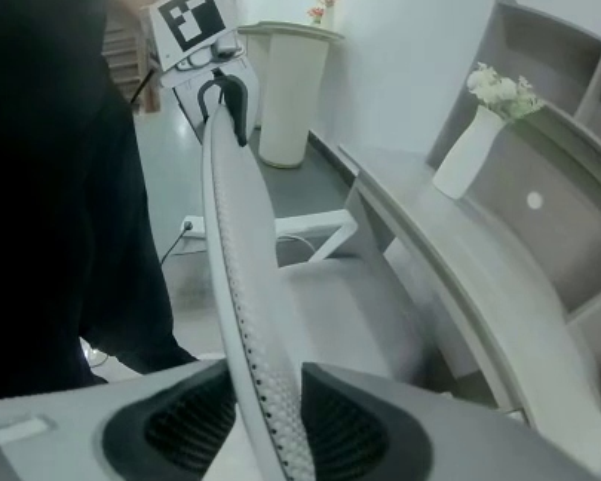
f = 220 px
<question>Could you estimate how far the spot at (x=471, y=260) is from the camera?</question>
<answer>40.0 cm</answer>
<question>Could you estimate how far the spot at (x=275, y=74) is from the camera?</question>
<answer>104.0 cm</answer>
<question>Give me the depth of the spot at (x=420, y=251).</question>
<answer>46.7 cm</answer>
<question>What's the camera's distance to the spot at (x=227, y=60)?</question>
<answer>21.4 cm</answer>
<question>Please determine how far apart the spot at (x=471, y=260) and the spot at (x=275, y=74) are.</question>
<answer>120.5 cm</answer>
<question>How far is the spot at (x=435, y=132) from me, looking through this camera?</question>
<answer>82.6 cm</answer>
